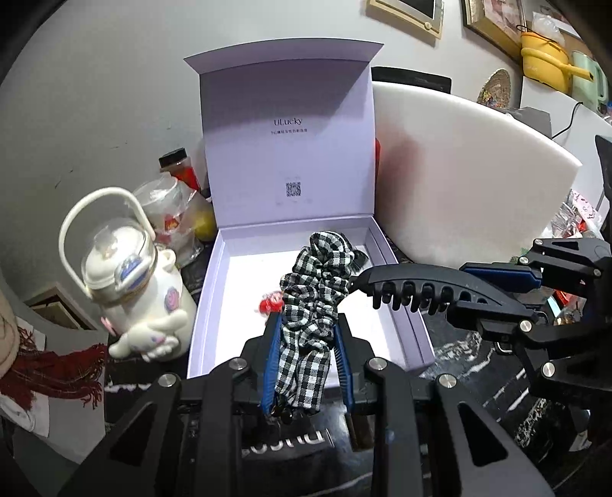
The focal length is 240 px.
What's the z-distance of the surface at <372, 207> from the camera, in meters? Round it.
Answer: 0.32 meters
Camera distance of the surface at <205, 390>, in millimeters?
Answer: 64 millimeters
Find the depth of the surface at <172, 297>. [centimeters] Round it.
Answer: 19 centimeters
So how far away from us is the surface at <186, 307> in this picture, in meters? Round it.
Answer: 0.22 meters
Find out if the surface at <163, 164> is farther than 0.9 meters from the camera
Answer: no
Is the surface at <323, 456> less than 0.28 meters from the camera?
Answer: yes
